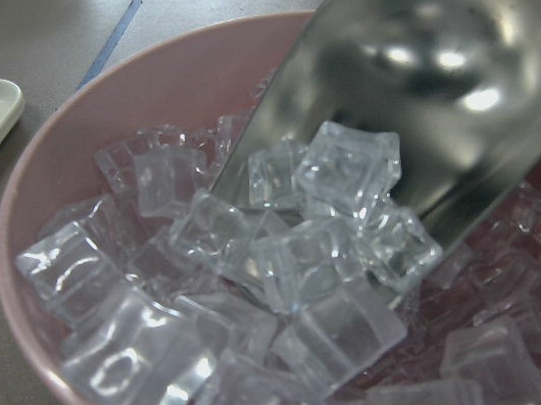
Prompt: How far is pixel <483, 5> from where the picture was taken?
Response: 0.179 meters

Prompt: How far is pixel <395, 21> from where the picture was taken?
Response: 0.190 meters

Prompt: How far is pixel <530, 266> from where the picture was taken?
Response: 0.165 meters

Prompt: How far is pixel <335, 326> from where the picture was taken?
Response: 0.137 meters

Prompt: How far is pixel <397, 337> from where the picture was taken?
Response: 0.135 meters

Prompt: How far is pixel <349, 27> from where the picture was taken?
Response: 0.195 meters

Prompt: What's the depth to pixel <21, 224>?
Response: 0.143 meters

Prompt: Compute the norm of the vector from pixel <530, 266> to pixel <483, 5>.
Response: 0.099 meters

